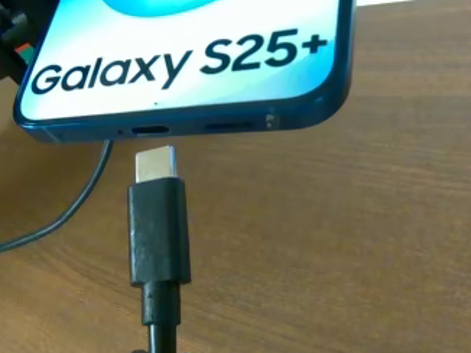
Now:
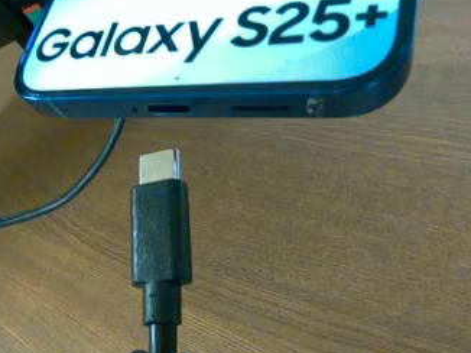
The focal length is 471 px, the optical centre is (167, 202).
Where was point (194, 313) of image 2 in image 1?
[185, 339]
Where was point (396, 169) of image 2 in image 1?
[374, 197]
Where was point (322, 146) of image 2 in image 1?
[304, 175]
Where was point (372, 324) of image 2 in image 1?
[353, 346]
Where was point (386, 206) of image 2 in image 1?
[365, 232]
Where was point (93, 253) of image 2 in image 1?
[84, 281]
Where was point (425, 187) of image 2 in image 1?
[401, 213]
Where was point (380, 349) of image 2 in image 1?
out of view
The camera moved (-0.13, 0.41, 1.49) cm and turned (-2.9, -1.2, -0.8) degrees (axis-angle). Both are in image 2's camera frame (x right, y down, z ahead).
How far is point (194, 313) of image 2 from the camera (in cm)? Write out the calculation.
Same point in image 1: (185, 339)
Lens distortion: small
Corrected for the turn = (185, 339) rotated by (2.9, 1.2, 0.8) degrees = (193, 314)
Disparity in x = 193 - 194 = -1 px, too small to triangulate
Depth ≈ 36.7 cm
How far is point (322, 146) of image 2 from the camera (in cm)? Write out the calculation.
Same point in image 1: (304, 175)
Lens distortion: small
Corrected for the turn = (304, 175) rotated by (2.9, 1.2, 0.8) degrees = (316, 153)
Disparity in y = 153 - 146 = 7 px, too small to triangulate
Depth ≈ 40.6 cm
